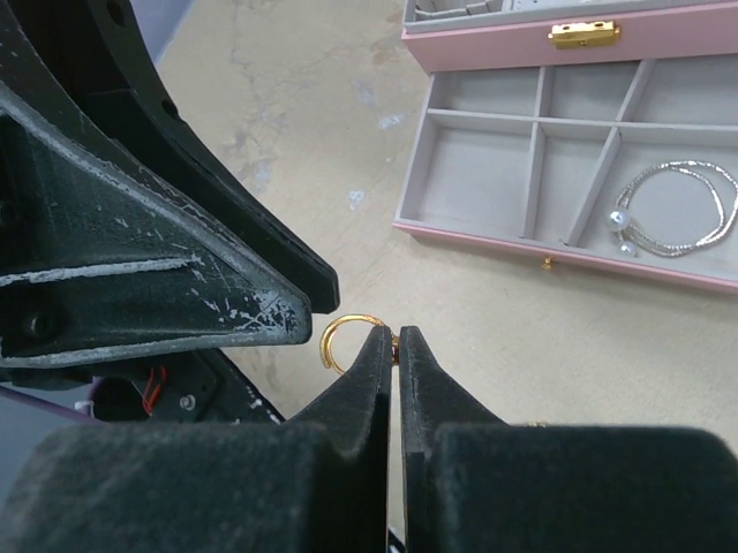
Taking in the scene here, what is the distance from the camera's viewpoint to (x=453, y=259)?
363 mm

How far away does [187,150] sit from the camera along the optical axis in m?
0.153

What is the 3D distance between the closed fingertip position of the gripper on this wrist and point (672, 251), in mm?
223

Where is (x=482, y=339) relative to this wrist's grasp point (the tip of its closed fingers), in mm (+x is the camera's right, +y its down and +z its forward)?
(70, 26, 192)

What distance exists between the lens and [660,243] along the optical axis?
289 millimetres

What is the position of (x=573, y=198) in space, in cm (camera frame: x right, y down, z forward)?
(13.5, -5.1, 32.1)

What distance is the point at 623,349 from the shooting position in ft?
0.972

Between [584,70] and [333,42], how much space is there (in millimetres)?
232

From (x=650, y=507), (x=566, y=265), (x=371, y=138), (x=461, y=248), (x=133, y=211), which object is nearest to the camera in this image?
(x=650, y=507)

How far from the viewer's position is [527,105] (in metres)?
0.346

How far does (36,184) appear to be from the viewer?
0.133 metres

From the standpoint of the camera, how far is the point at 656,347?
0.287m

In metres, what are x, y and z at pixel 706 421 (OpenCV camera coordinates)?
(0.191, 0.082, 0.268)

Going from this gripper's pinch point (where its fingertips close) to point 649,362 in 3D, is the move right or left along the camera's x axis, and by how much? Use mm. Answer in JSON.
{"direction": "right", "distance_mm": 160}

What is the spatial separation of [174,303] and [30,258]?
1.53 inches

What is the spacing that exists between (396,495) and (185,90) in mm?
577

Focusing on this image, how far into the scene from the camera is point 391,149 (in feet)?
1.337

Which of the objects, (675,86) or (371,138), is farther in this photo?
(371,138)

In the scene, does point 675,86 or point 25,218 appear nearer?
point 25,218

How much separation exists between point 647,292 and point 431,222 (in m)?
0.153

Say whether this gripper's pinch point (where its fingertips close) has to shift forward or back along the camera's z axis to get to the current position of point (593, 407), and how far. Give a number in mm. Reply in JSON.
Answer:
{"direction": "forward", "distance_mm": 149}

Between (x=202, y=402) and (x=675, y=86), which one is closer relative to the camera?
(x=675, y=86)

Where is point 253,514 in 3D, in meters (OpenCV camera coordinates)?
(-0.007, 0.014, 0.031)

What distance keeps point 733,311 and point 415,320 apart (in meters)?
0.200

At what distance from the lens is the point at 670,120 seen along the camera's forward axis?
298mm

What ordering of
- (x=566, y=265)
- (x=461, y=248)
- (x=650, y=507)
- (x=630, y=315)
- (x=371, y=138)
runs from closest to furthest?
1. (x=650, y=507)
2. (x=630, y=315)
3. (x=566, y=265)
4. (x=461, y=248)
5. (x=371, y=138)

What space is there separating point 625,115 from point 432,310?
17.8 cm
